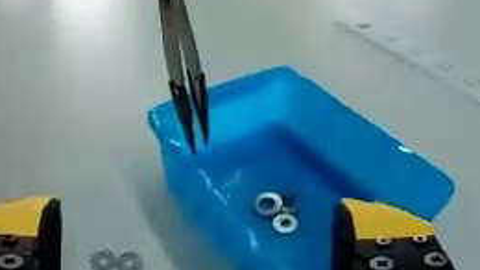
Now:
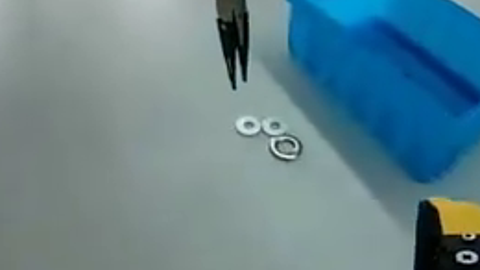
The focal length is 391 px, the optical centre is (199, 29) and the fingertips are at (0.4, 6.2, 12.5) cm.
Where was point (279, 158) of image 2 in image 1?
out of view
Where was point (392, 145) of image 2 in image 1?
out of view
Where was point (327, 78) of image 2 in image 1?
[194, 207]
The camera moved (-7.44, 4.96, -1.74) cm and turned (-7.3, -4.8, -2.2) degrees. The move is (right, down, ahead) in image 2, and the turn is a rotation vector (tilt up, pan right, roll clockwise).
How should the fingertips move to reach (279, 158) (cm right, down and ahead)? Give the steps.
Same point in image 1: out of view, so can't triangulate
Depth ~ 21.2 cm
Right of the camera ~ 4.6 cm
Down from the camera ~ 7.4 cm
Offset = (right, down, depth) - fingertips = (4.6, 7.4, 21.2) - (0.4, 6.2, 12.5) = (4.2, 1.2, 8.7) cm
If I closed now, would that point be between the fingertips? no
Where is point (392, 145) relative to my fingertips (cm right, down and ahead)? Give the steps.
Same point in image 1: out of view, so can't triangulate
Depth ~ 20.4 cm
Right of the camera ~ 11.4 cm
Down from the camera ~ 6.9 cm
Offset = (right, down, depth) - fingertips = (11.4, 6.9, 20.4) - (0.4, 6.2, 12.5) = (11.0, 0.7, 7.9) cm
If I closed now, would that point be between the fingertips? no
